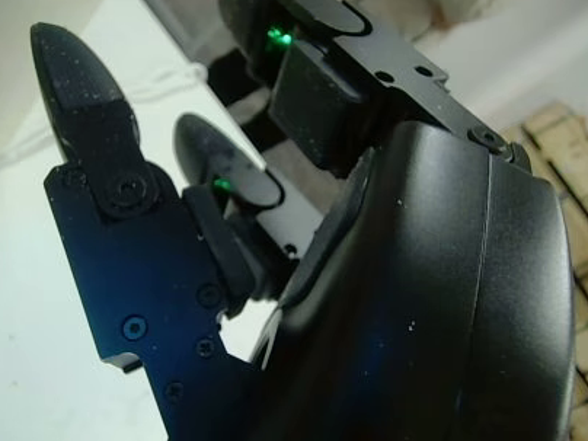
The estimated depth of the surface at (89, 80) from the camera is 8.5 centimetres.
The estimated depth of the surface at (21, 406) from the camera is 21.2 centimetres.
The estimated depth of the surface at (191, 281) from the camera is 7.5 centimetres.
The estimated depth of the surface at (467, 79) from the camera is 346.3 centimetres.
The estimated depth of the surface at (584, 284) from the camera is 308.7 centimetres.
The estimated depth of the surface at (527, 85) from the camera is 326.5 centimetres.
